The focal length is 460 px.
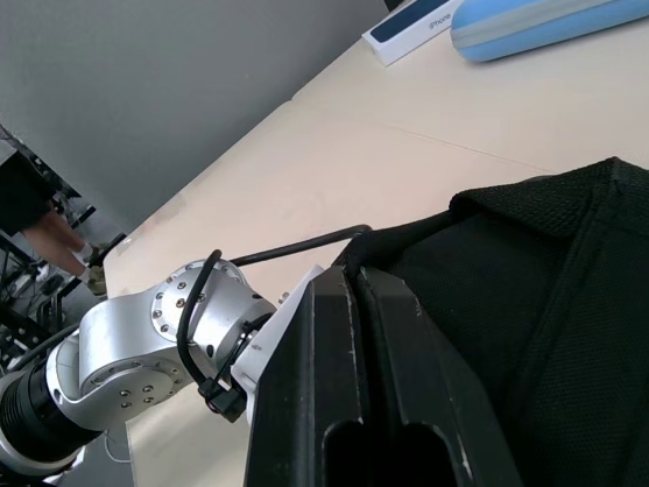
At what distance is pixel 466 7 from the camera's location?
0.471 m

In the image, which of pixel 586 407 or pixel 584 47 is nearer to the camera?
pixel 586 407

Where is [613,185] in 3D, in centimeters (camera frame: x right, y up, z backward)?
(6.5, 1.3, -10.3)

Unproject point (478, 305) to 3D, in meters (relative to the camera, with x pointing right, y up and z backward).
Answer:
(0.033, -0.013, -0.100)

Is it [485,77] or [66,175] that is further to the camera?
[66,175]

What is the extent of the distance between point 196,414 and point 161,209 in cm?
42.1

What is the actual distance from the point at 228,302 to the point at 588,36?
407 millimetres

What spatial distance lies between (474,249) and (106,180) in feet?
2.460

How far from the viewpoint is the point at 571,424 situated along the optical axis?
3.16 inches

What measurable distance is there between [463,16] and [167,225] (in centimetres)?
45.3

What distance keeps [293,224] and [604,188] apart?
366 mm

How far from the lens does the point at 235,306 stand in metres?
0.244

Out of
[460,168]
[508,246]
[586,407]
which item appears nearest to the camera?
[586,407]

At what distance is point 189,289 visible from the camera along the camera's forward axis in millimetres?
251

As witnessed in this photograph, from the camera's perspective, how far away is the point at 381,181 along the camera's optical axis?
0.435 metres

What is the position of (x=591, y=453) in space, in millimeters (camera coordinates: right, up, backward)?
(45, -35, -78)

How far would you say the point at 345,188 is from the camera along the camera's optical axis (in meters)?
0.456

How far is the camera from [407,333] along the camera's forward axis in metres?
0.070

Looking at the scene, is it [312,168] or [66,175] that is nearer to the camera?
[312,168]

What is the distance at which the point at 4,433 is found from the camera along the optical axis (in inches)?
10.16

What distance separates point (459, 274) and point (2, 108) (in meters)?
0.759

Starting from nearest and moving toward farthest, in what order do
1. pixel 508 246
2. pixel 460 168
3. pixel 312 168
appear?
pixel 508 246 < pixel 460 168 < pixel 312 168

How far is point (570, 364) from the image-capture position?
3.39 inches
